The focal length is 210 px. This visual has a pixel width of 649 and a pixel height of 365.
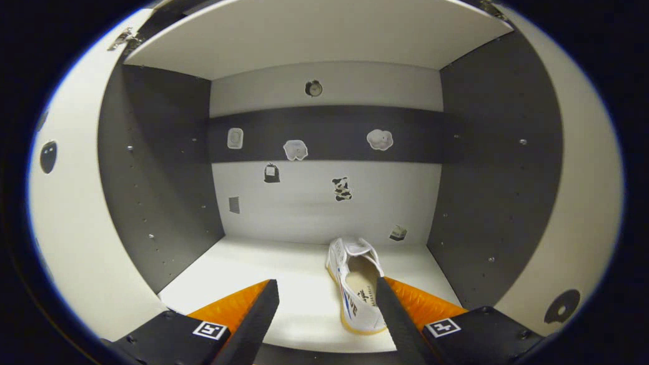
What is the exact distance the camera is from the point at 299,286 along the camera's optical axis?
0.279m

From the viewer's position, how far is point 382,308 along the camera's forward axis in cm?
11.1

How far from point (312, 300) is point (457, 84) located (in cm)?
45.8

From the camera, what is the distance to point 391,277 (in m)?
0.293

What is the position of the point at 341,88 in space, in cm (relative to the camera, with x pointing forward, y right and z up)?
(33.6, 3.1, 20.1)

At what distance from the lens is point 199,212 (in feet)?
1.176

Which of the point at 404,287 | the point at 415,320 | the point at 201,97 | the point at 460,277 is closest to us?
the point at 415,320

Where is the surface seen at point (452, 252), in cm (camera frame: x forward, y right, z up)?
(26.8, 21.9, -13.2)

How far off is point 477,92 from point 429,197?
0.826 ft

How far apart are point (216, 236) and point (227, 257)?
0.087 m

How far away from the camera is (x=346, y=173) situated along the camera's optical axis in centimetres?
37.5

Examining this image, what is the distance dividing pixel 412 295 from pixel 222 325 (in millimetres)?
113

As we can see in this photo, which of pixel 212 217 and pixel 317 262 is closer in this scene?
pixel 317 262

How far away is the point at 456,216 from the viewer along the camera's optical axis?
0.277m

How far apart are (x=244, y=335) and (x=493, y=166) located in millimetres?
299

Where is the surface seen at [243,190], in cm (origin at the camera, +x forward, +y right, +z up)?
(41.4, -17.9, -1.8)

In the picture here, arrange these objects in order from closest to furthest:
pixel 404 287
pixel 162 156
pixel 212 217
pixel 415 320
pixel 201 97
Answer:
pixel 415 320, pixel 404 287, pixel 162 156, pixel 201 97, pixel 212 217

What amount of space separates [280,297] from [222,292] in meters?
0.100

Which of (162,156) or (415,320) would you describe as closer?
(415,320)

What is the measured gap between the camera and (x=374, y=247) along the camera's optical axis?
398 millimetres

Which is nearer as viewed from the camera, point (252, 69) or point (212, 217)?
point (252, 69)

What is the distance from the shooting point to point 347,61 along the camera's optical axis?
0.319 metres

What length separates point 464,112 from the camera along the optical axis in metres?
0.241
